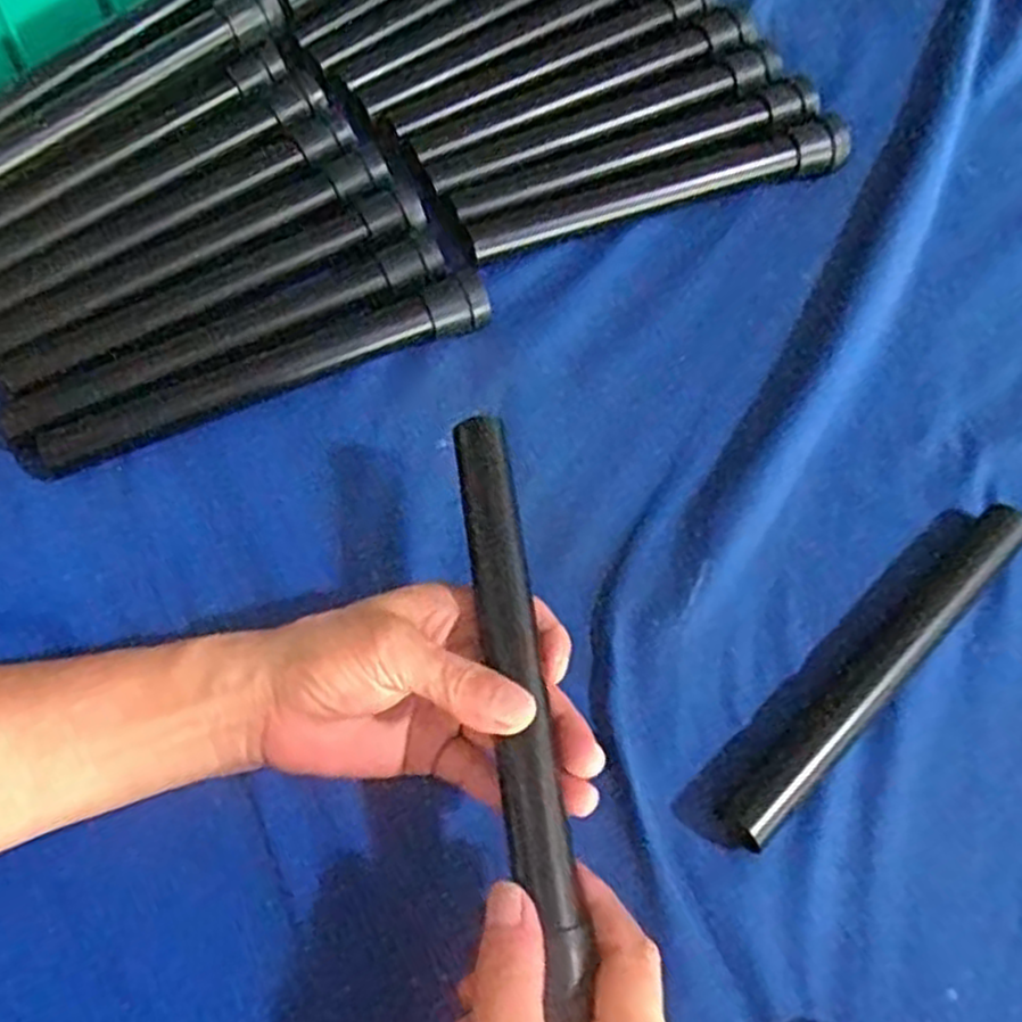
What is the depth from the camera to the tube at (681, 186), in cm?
52.8
